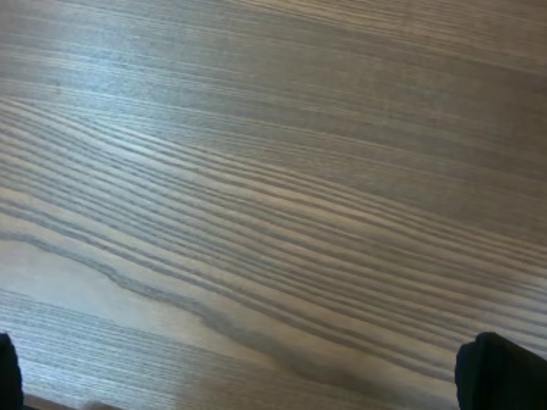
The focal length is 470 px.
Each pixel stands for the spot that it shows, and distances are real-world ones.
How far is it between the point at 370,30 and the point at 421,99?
67mm

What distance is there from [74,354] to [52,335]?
0.023 metres

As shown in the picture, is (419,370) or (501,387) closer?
(501,387)

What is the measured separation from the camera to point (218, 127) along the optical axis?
36.7 cm

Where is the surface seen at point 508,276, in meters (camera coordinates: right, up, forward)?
(0.175, -0.054, 0.360)

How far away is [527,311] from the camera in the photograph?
14.12 inches

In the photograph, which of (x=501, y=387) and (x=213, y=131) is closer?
(x=501, y=387)

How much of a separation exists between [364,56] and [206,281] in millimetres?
214

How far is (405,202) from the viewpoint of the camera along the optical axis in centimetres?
36.3

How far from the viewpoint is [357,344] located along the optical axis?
1.181 feet

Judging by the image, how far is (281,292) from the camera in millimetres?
362

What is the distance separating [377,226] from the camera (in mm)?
363

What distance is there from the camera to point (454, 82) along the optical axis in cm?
36.5

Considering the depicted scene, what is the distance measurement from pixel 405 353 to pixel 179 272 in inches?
7.17

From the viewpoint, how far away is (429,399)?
35.7cm

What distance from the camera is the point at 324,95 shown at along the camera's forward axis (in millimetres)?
366

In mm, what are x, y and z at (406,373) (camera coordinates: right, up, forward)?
(99, -126, 358)

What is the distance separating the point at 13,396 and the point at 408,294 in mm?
310

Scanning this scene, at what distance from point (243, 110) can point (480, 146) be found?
7.19 inches

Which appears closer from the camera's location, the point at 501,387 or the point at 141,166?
the point at 501,387

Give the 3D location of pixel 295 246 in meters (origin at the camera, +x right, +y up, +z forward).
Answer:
(0.016, -0.032, 0.363)
